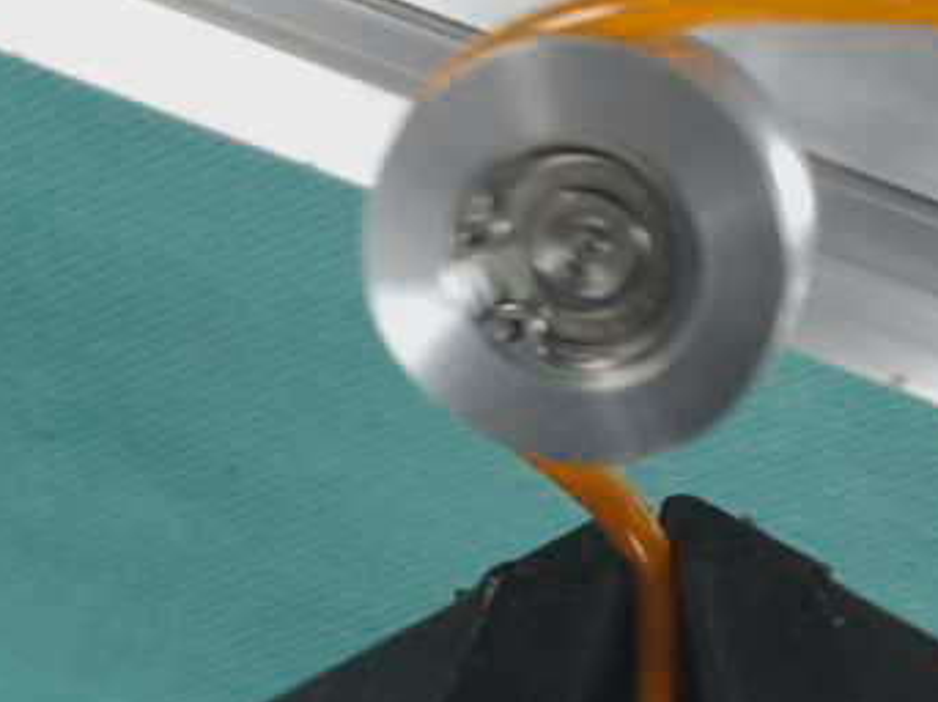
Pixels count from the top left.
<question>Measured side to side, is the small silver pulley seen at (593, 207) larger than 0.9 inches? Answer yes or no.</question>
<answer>yes</answer>
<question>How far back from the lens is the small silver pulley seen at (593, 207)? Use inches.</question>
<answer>5 inches</answer>
